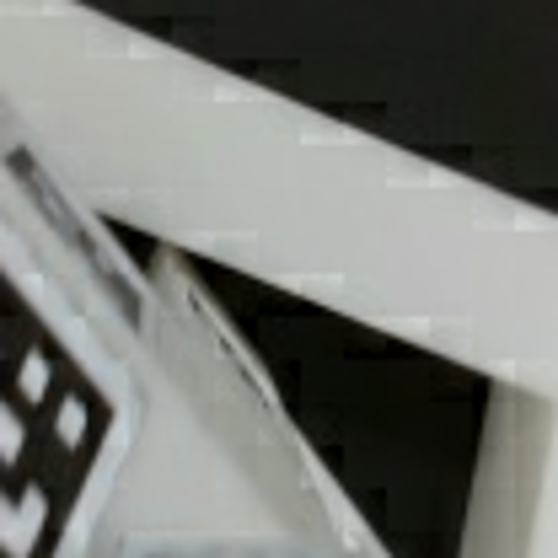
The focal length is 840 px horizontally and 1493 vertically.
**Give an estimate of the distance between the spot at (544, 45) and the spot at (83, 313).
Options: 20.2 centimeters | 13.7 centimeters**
13.7 centimeters

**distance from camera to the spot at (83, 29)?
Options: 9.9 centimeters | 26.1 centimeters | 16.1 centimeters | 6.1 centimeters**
16.1 centimeters

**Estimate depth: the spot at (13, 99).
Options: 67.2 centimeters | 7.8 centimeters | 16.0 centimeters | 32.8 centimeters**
16.0 centimeters

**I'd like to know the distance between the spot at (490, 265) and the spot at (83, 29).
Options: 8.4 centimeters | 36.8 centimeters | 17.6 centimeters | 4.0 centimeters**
8.4 centimeters

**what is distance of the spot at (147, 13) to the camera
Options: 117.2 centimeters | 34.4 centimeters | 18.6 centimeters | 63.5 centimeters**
18.6 centimeters

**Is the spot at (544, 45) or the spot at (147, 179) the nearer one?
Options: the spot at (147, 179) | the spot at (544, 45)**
the spot at (147, 179)

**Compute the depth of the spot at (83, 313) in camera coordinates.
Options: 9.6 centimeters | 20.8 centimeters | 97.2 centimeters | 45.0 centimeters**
9.6 centimeters

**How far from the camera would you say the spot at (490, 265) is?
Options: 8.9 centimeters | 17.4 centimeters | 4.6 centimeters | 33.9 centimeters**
17.4 centimeters

